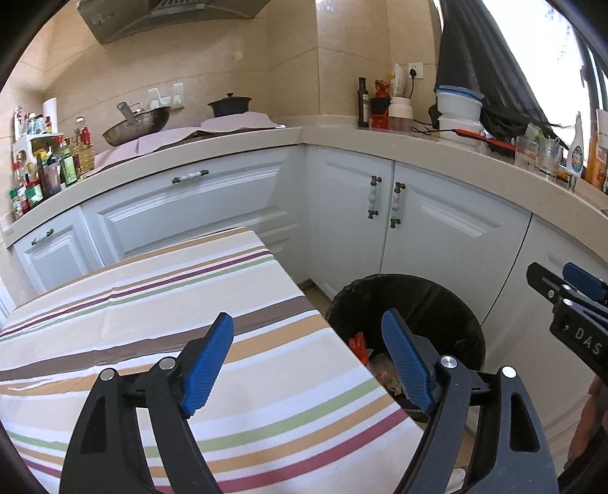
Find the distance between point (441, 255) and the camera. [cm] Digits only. 46.8
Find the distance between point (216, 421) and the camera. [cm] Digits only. 15.2
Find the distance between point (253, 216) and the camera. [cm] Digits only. 81.9
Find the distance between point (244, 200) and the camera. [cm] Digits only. 76.7
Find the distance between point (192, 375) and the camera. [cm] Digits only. 6.8
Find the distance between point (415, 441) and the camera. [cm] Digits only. 13.0
